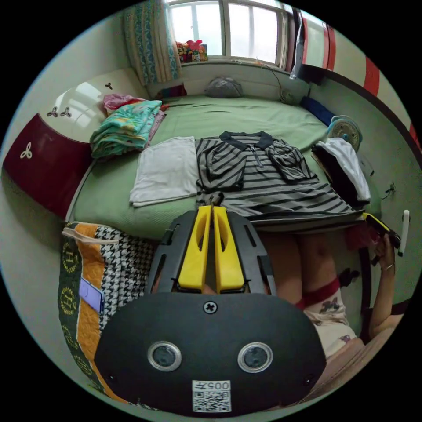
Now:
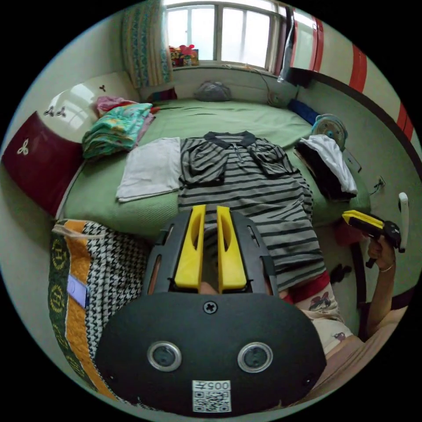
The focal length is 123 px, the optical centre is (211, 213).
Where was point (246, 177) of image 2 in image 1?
[265, 182]
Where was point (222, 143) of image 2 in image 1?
[239, 144]
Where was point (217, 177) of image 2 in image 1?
[236, 183]
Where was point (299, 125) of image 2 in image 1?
[313, 125]
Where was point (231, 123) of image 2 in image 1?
[246, 122]
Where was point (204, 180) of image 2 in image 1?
[222, 186]
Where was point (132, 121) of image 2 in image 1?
[142, 120]
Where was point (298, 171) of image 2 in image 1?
[315, 176]
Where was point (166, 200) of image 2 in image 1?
[183, 206]
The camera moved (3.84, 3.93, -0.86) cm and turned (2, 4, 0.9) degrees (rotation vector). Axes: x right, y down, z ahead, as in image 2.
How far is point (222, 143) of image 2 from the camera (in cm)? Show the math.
Match in image 1: (239, 144)
Lens distortion: too large to triangulate
Estimated depth ≈ 58.9 cm
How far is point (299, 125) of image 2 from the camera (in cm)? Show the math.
Match in image 1: (313, 125)
Lens distortion: too large to triangulate
Estimated depth ≈ 86.1 cm
